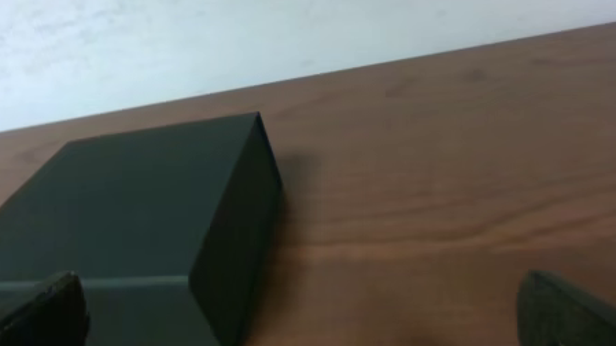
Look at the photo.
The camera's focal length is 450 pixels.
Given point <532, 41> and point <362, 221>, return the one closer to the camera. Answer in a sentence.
It's point <362, 221>.
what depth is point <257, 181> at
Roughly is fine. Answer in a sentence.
It's roughly 36 cm from the lens.
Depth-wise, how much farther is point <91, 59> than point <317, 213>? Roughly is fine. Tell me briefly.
Looks like 28 cm.
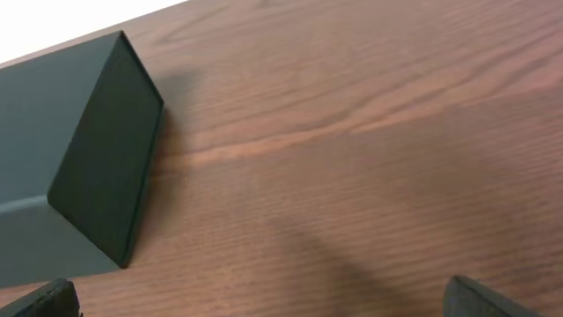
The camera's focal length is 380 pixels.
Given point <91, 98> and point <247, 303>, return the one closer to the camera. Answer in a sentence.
It's point <247, 303>.
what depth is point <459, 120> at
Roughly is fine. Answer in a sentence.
It's roughly 26 cm from the lens.
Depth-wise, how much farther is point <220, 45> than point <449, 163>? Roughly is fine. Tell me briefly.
Looks like 17 cm.
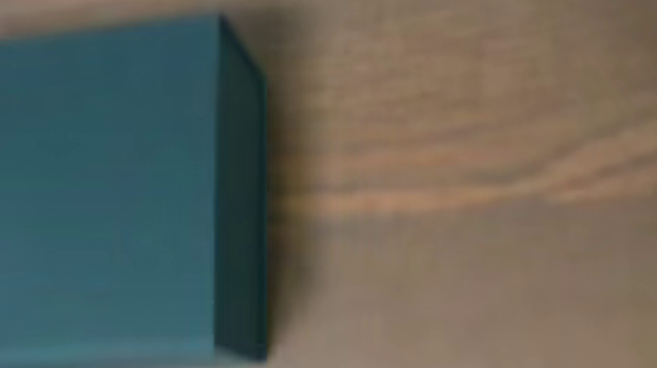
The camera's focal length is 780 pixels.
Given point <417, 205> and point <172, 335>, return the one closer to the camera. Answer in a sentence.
It's point <172, 335>.
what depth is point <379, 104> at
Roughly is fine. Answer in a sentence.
It's roughly 49 cm from the lens.
